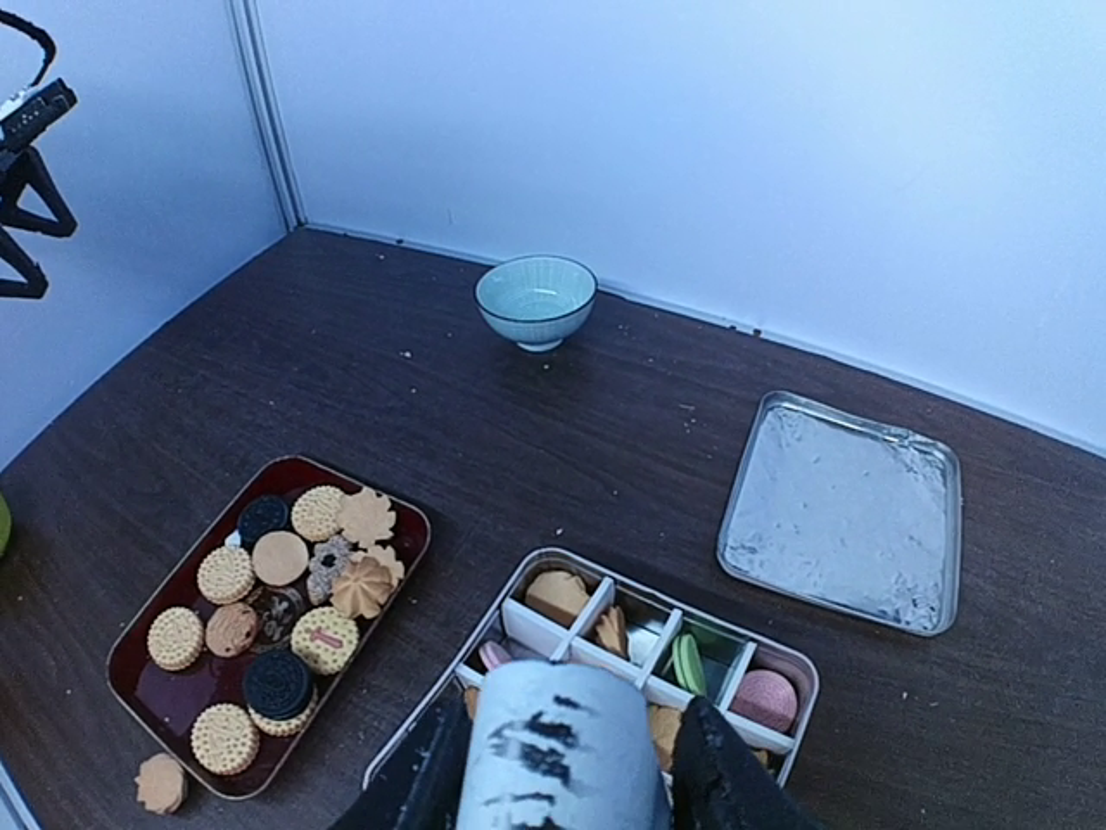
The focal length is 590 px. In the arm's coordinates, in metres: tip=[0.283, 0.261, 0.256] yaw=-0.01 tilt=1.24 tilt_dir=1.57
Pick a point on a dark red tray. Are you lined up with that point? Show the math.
Dark red tray: pixel (163, 699)
Where the gripper would land, going straight down: (571, 724)
Offset right in the picture: about -0.288 m
Offset up in the picture: about 0.060 m
Picture right, in the arm's axes = (cos(yaw), sin(yaw)) = (cos(-0.01), sin(-0.01)) = (1.000, -0.010)
Picture up, in the arm's axes = (-sin(yaw), cos(yaw)) = (0.010, 1.000)
Move = offset right * picture right + offset up * picture up = -0.288 * (1.000, -0.010) + 0.060 * (0.010, 1.000) = (-0.287, 0.063) m
New position = tip + move = (0.283, 0.261) + (-0.287, 0.063) = (-0.004, 0.324) m
Length of the move = sqrt((-0.287)^2 + 0.063^2) = 0.294 m
Lined up (within 0.02 m)? 0.294 >= 0.02, so no
